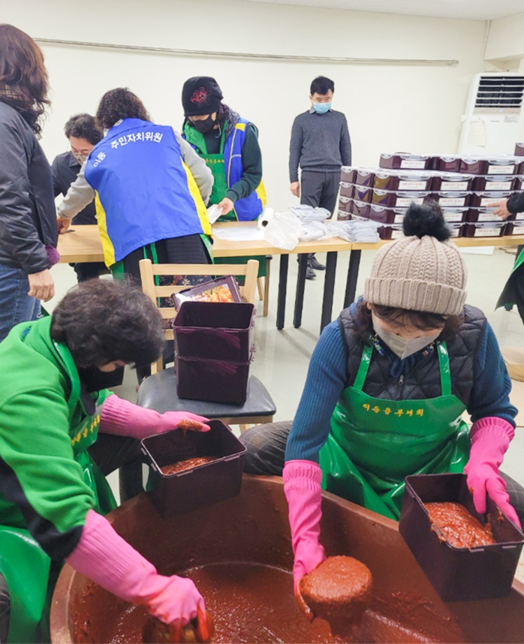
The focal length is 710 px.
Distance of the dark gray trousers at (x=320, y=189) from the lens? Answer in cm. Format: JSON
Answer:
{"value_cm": 470.9}
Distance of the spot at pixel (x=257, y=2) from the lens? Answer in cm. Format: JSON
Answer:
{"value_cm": 488.6}
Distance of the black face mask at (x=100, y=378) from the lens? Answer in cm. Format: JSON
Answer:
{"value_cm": 140.1}
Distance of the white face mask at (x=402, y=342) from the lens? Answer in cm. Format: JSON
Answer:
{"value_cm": 146.8}
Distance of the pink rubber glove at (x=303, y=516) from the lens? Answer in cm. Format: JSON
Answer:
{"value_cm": 142.8}
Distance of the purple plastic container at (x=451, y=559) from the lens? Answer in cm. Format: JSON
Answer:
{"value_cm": 124.6}
